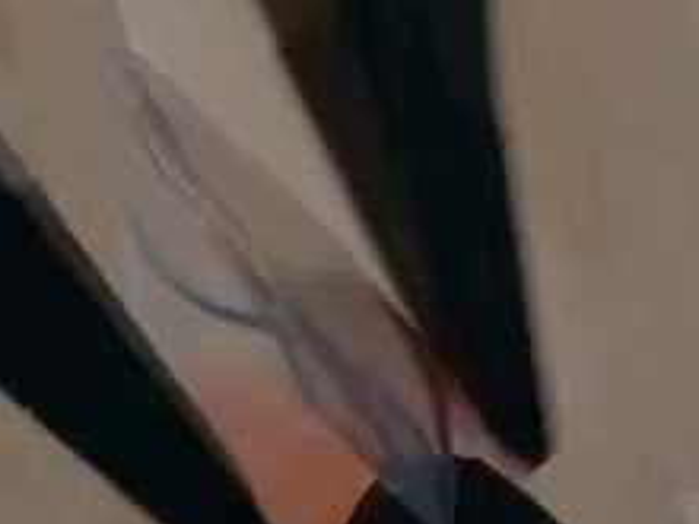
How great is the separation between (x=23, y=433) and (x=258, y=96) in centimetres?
15.1

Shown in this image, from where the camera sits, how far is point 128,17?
414 millimetres

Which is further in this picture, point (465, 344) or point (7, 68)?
point (7, 68)

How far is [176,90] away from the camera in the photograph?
0.40 metres

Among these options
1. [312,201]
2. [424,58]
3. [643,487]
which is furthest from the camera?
[312,201]

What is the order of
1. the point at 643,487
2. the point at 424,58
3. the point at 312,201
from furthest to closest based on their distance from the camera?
the point at 312,201 > the point at 643,487 > the point at 424,58

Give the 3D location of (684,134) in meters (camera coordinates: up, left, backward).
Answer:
(0.048, -0.127, -0.393)

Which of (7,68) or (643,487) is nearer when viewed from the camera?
(643,487)

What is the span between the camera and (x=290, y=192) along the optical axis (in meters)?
0.38

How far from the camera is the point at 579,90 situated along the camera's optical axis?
40.1 cm

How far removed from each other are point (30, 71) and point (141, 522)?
0.18 m

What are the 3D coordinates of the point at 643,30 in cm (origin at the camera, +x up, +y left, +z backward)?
(9.2, -11.7, -41.4)

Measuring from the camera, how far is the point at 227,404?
33.6cm

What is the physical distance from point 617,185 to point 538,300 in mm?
57

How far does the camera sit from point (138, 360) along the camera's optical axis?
0.311 ft

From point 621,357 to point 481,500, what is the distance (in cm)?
27.3

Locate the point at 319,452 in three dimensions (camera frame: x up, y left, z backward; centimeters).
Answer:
(-6.1, 1.0, -32.8)

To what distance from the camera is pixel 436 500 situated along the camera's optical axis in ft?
0.30

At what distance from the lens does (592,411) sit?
0.34 m

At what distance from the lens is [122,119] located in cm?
39.2

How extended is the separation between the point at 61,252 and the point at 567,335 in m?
0.28

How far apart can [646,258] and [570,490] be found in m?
0.09

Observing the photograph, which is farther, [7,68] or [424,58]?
[7,68]
